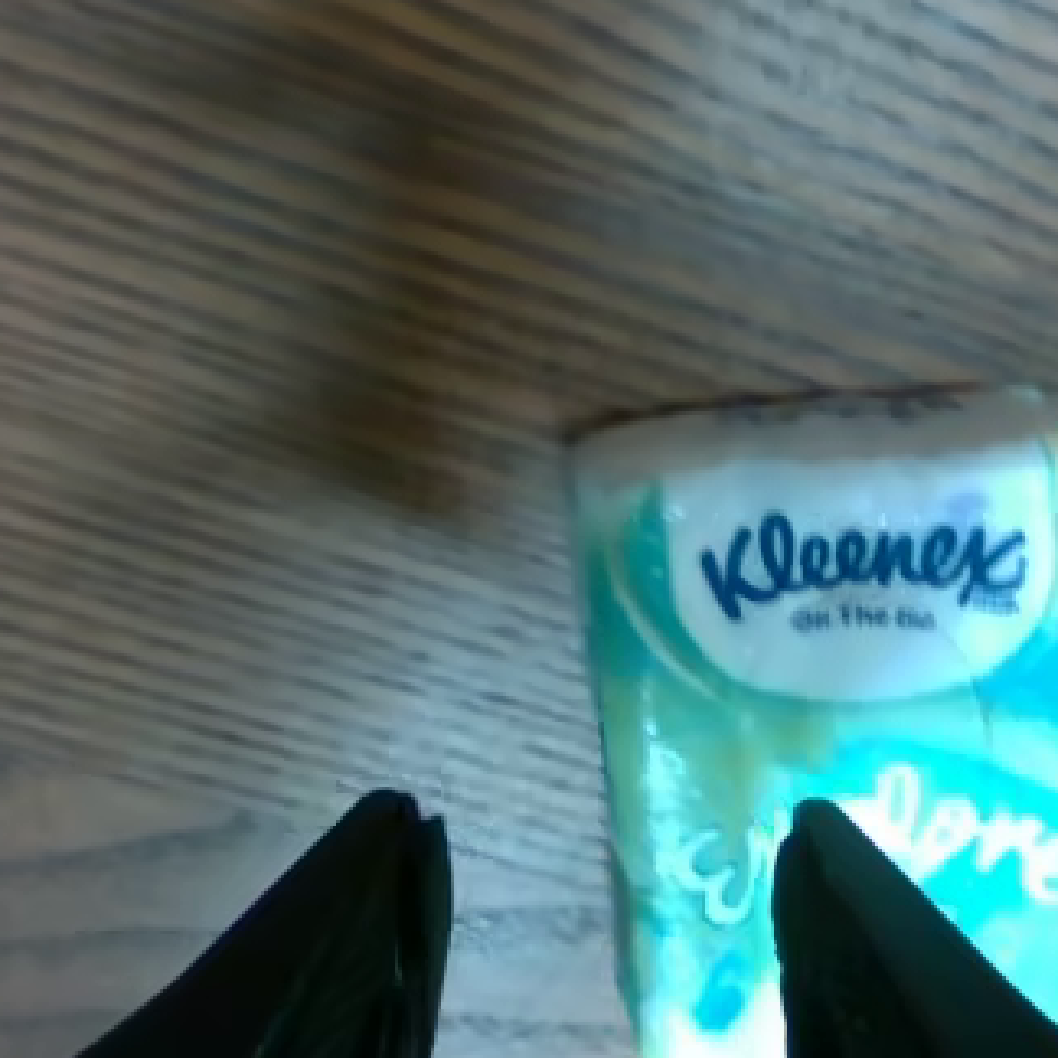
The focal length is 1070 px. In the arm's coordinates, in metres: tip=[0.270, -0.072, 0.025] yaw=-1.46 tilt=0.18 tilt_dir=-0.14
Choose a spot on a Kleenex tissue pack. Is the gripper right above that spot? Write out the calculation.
Kleenex tissue pack: at (863, 654)
Where the gripper would land: (585, 761)
Error right in the image: about 0.027 m
Error up in the image: about 0.014 m
Image right, in the arm's axes = (cos(yaw), sin(yaw)) = (cos(-1.46), sin(-1.46)) = (0.111, -0.994)
Image up, in the arm's axes = (-sin(yaw), cos(yaw)) = (0.994, 0.111)
Move = error right * image right + error up * image up = 0.027 * (0.111, -0.994) + 0.014 * (0.994, 0.111) = (0.017, -0.025) m
Goal = tip + move = (0.270, -0.072) + (0.017, -0.025) = (0.287, -0.097) m
Length of the move = sqrt(0.017^2 + (-0.025)^2) = 0.030 m
Lined up (within 0.02 m)? 0.030 >= 0.02, so no
